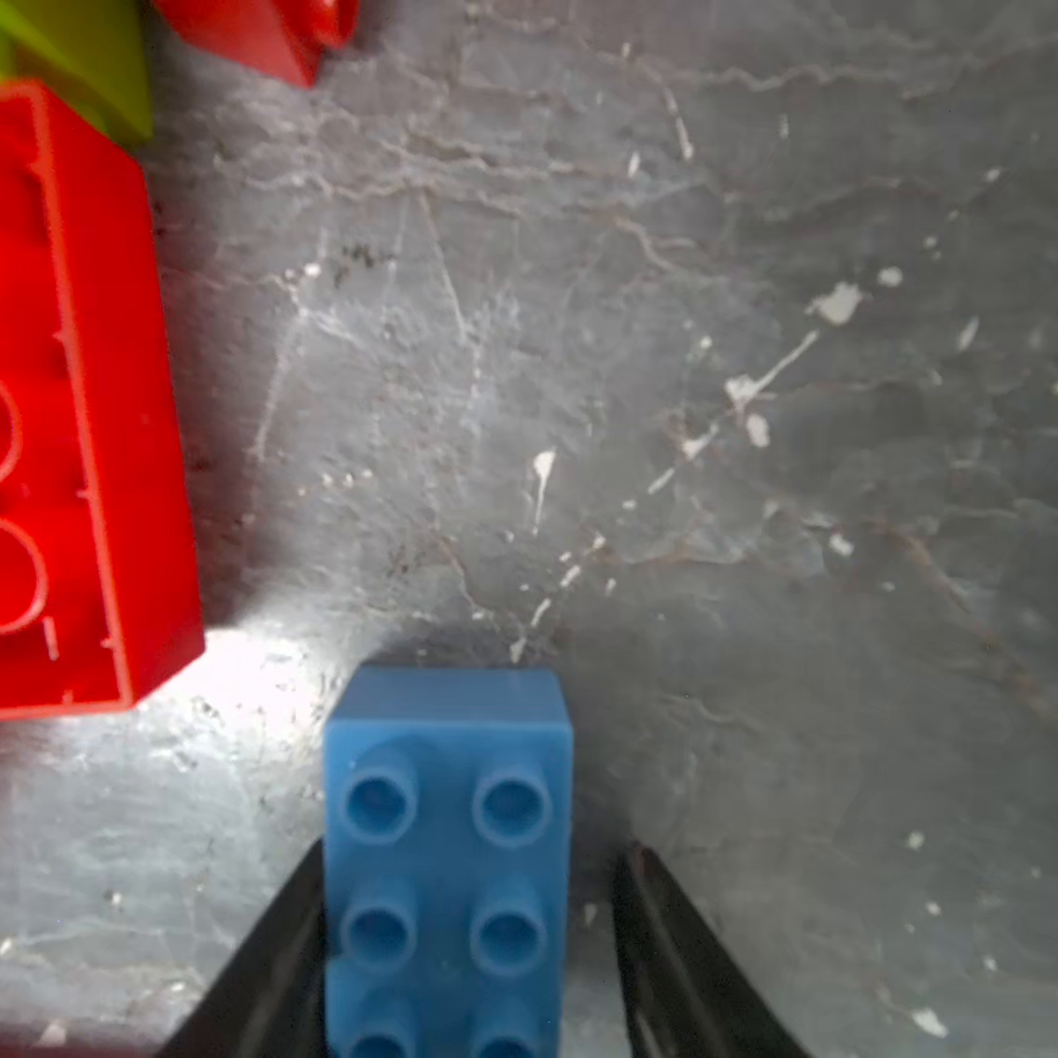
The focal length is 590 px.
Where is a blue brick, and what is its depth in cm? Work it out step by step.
Location: (447, 751)
Endpoints: (325, 862), (567, 862)
Apparent size = 567 − 325 = 242 px
Actual size ≈ 3.0 cm
Distance from the camera = focal length × actual size / apparent size = 590 × 3.0 / 242 = 7.3 cm
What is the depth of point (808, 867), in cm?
9.7
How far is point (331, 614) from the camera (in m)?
0.092
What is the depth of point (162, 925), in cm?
9.8
